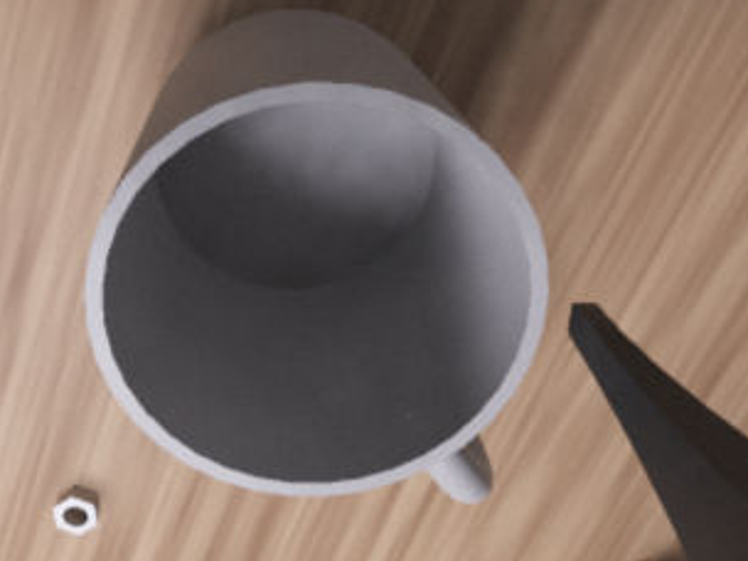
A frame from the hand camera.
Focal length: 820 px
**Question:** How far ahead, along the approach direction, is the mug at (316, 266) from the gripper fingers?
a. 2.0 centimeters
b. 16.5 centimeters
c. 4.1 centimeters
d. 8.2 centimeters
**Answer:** d

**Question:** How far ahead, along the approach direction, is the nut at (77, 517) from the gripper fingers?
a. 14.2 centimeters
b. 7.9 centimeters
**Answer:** b

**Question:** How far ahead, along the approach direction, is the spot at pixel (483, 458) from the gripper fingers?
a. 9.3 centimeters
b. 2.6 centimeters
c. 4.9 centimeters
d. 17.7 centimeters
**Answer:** b

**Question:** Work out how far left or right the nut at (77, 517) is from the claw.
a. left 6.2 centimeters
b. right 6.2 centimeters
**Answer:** a

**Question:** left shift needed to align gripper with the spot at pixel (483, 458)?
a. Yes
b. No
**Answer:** b

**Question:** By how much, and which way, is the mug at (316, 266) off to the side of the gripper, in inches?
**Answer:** Right 0.6 inches

